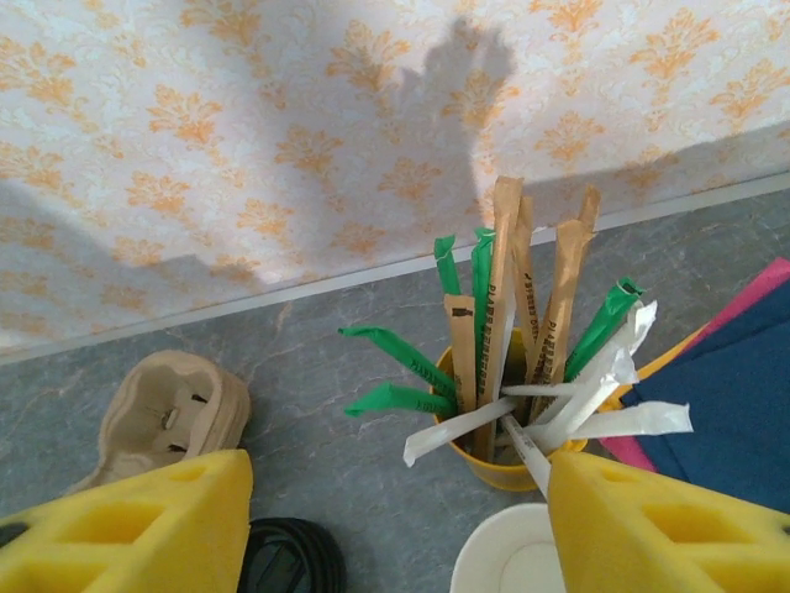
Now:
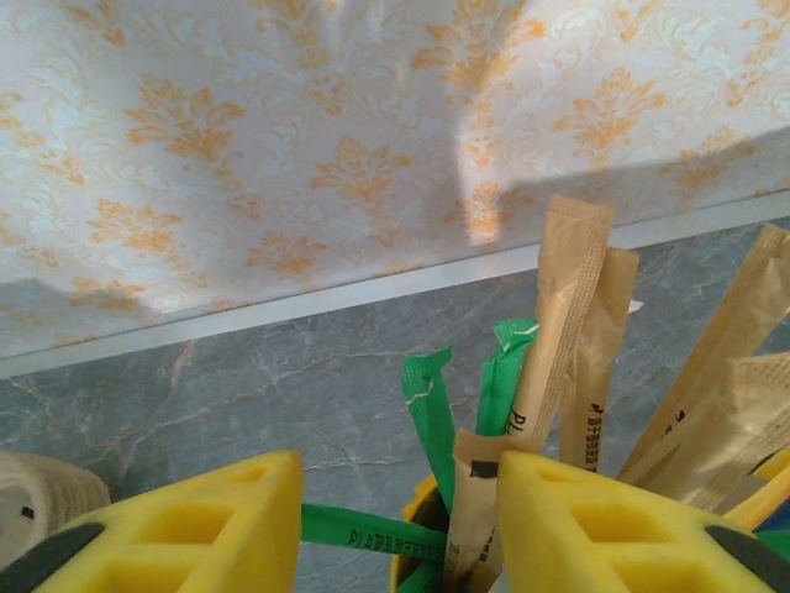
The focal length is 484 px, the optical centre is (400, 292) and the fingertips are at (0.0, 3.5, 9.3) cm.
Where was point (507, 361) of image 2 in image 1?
[483, 251]
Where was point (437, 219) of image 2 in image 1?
[460, 212]
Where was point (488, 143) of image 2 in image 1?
[491, 159]
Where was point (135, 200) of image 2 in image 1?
[268, 199]
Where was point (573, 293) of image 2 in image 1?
[509, 216]
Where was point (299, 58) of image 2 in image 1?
[376, 112]
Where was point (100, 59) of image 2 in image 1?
[270, 117]
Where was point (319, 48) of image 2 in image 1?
[388, 107]
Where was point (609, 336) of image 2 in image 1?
[525, 235]
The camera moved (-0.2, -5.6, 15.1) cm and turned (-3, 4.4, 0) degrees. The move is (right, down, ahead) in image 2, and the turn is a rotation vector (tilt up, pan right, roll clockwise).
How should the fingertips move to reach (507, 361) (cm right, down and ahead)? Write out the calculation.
Same point in image 1: (483, 251)
Lens distortion: small
Without the rotation = (483, 251) rotated by (3, -4.4, 0) degrees = (446, 226)
Parallax in y = 226 − 361 = -135 px
Pixels from centre = 226 − 292 = -66 px
Depth = (focal length × move down − pixels from centre × move ahead) ÷ parallax = (484 × (-5.6) − (-66) × 15.1) ÷ (-135) = (-2710.4 − (-996.6)) ÷ (-135) = -1713.8 ÷ (-135) = 12.7 cm
Right of the camera = (x − centre x) × depth ÷ focal length = (507 − 400) × 12.7 ÷ 484 = 2.8 cm
Down from the camera = (y − centre y) × depth ÷ focal length = (361 − 292) × 12.7 ÷ 484 = 1.8 cm
From the fingertips = (right, down, depth) − fingertips = (2.8, 1.8, 12.7) − (0.0, 3.5, 9.3) = (2.8, -1.7, 3.4) cm
Would closing now pinch that exact spot? no
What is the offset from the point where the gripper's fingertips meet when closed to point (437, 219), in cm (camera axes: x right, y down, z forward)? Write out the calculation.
Same point in image 1: (460, 212)
Lens distortion: small
Without the rotation = (460, 212) rotated by (3, -4.4, 0) degrees = (423, 186)
Parallax in y = 186 − 219 = -33 px
Pixels from centre = 186 − 292 = -106 px
Depth = (focal length × move down − pixels from centre × move ahead) ÷ parallax = (484 × (-5.6) − (-106) × 15.1) ÷ (-33) = (-2710.4 − (-1600.6)) ÷ (-33) = -1109.8 ÷ (-33) = 33.6 cm
Right of the camera = (x − centre x) × depth ÷ focal length = (437 − 400) × 33.6 ÷ 484 = 2.6 cm
Down from the camera = (y − centre y) × depth ÷ focal length = (219 − 292) × 33.6 ÷ 484 = -5.1 cm
From the fingertips = (right, down, depth) − fingertips = (2.6, -5.1, 33.6) − (0.0, 3.5, 9.3) = (2.6, -8.6, 24.3) cm
Would closing now pinch that exact spot? no
